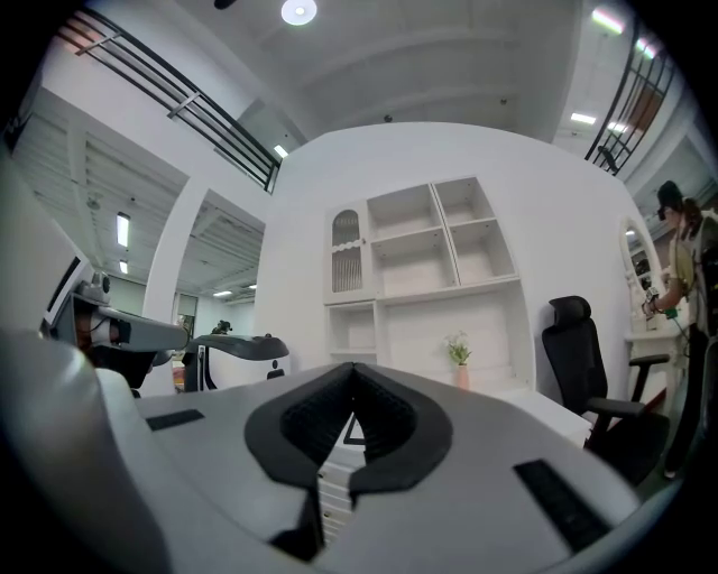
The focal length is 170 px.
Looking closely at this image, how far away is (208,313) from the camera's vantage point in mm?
5099

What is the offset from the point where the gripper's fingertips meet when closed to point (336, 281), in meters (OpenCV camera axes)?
(-0.114, -0.059, 0.833)

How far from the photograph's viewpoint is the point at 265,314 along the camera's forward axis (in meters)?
1.484

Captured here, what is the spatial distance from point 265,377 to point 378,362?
645 millimetres

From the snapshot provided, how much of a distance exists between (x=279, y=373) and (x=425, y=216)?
1.405 meters

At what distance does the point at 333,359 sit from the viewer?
88.0 centimetres

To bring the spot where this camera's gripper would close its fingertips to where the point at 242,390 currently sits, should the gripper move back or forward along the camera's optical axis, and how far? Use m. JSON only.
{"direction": "back", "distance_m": 0.048}

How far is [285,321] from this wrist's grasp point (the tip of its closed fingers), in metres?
1.411

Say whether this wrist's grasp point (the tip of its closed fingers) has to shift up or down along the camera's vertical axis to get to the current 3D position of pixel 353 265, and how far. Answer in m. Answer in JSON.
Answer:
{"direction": "up", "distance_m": 0.150}

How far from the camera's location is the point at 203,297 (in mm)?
5066

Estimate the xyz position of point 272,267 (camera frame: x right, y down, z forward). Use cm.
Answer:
(-86.2, -15.7, 160.0)

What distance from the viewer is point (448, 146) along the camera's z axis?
115.9cm

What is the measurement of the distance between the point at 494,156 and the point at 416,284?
129.5 centimetres

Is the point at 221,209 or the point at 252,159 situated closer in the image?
the point at 221,209

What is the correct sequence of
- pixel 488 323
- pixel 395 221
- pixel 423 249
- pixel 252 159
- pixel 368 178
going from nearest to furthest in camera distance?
pixel 488 323, pixel 423 249, pixel 395 221, pixel 368 178, pixel 252 159

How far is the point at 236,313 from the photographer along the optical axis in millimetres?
5361

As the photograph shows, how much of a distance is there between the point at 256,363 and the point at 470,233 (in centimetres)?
137.1

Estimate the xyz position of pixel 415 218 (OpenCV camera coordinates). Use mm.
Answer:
(405, -455, 1111)

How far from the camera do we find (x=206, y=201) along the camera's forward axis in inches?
57.27

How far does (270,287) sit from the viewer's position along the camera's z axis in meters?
1.536

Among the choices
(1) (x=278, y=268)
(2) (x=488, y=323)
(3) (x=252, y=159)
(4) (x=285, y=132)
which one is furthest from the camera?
(4) (x=285, y=132)

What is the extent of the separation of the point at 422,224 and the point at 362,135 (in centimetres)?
152.0

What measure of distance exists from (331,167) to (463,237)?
1.564 metres

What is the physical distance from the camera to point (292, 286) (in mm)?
1411

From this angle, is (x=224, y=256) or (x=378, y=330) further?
(x=224, y=256)

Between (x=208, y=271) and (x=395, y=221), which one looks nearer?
(x=395, y=221)

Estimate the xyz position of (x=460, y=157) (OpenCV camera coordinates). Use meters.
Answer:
(0.848, -1.037, 1.085)
